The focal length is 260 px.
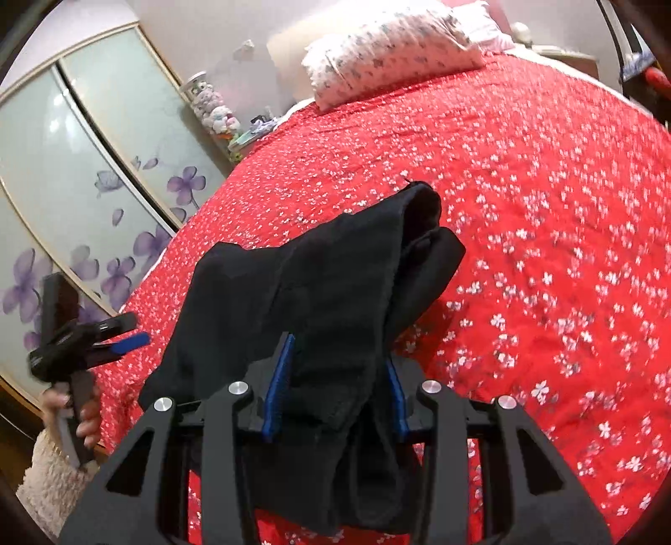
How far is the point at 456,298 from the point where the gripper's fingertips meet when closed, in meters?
0.098

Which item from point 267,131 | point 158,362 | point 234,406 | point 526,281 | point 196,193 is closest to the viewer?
point 234,406

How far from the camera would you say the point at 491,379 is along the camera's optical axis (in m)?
0.121

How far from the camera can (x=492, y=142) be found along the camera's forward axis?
28.1 cm

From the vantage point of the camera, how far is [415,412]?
6.4cm

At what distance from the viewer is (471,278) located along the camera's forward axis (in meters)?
0.177

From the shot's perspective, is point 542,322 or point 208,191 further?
point 208,191

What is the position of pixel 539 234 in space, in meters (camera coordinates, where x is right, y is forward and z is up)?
(0.171, 0.166, 0.033)

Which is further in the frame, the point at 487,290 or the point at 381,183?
the point at 381,183

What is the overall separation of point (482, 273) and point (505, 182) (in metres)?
0.130

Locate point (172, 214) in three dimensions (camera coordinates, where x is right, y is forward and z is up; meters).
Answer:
(-1.141, 1.522, 0.410)

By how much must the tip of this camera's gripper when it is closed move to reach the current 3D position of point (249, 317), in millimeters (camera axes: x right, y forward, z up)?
(-68, 62, 2)

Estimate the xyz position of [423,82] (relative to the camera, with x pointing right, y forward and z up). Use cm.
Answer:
(29.8, 66.6, 65.0)

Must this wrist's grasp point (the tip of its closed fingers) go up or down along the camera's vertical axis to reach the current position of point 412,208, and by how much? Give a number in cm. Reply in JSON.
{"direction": "up", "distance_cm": 7.0}

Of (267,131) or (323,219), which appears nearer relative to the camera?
(323,219)

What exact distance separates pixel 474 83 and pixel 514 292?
67.6 cm

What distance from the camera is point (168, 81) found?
1345mm

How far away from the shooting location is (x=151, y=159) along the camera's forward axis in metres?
1.351

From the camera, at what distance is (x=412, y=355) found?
6.27 inches

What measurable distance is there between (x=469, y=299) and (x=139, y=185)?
190.6cm

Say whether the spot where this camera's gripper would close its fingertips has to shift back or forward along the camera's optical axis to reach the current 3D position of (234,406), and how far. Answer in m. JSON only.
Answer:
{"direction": "back", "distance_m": 0.066}

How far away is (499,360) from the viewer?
0.126m

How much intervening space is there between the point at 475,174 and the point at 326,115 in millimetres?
794

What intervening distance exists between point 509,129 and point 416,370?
0.403m

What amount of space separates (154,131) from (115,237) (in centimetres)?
83.9

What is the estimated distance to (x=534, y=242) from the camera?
0.537ft

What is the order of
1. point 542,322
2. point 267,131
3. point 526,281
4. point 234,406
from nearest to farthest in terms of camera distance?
point 234,406 → point 542,322 → point 526,281 → point 267,131
